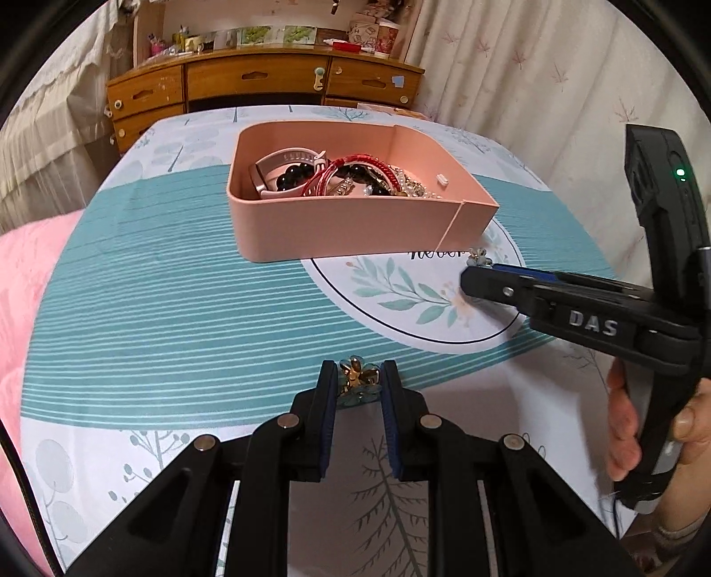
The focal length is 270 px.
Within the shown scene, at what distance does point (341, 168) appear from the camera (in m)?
0.22

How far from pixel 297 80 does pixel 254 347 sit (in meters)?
0.96

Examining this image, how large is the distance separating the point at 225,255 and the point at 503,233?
9.68 inches

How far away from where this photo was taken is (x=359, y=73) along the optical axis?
0.70 metres

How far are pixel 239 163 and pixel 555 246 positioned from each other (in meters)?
0.33

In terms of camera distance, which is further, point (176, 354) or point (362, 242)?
point (362, 242)

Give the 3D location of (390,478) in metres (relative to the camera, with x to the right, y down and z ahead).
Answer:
(0.017, 0.082, 0.107)

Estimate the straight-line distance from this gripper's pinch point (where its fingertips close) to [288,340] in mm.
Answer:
37

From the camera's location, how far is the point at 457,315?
0.546ft

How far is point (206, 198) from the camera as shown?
7.39 inches

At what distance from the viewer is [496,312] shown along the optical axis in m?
0.17

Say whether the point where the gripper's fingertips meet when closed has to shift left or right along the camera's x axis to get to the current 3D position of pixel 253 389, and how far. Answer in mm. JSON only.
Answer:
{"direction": "left", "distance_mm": 47}

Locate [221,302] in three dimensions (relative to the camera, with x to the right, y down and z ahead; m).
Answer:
(-0.074, 0.001, 0.141)

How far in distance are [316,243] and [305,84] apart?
89.9cm

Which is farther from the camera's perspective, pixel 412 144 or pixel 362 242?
pixel 412 144

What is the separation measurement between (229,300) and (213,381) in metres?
0.05

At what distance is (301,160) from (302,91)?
80.9 cm

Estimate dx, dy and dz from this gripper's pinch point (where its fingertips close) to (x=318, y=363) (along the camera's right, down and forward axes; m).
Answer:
(-0.017, -0.004, 0.003)

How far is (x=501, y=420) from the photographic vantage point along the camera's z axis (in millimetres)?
131

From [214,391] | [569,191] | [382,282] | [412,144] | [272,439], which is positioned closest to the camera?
[272,439]

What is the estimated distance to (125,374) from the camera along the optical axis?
0.10m

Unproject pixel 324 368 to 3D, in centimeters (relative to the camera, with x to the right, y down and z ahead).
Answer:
(-1.2, 2.8, 11.3)

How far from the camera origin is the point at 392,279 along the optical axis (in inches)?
6.80

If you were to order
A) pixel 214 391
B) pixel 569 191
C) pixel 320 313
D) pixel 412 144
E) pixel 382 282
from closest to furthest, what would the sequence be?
pixel 214 391, pixel 320 313, pixel 382 282, pixel 412 144, pixel 569 191

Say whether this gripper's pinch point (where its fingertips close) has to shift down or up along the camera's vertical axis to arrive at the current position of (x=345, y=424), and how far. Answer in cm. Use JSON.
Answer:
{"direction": "down", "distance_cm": 2.3}

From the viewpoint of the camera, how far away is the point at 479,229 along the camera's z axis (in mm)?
184

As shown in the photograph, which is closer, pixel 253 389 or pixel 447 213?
pixel 253 389
